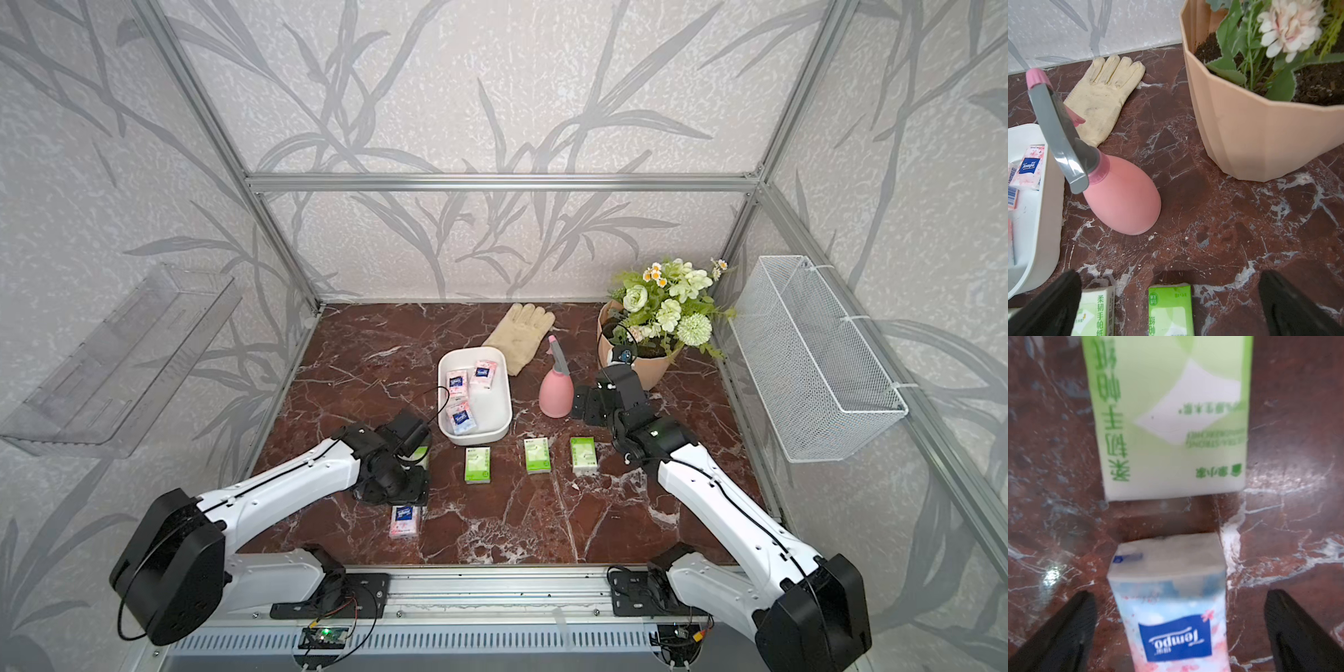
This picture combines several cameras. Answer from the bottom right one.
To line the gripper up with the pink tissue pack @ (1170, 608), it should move 0.2 inches left and 0.4 inches down.
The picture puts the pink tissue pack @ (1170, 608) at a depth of 4.1 inches.
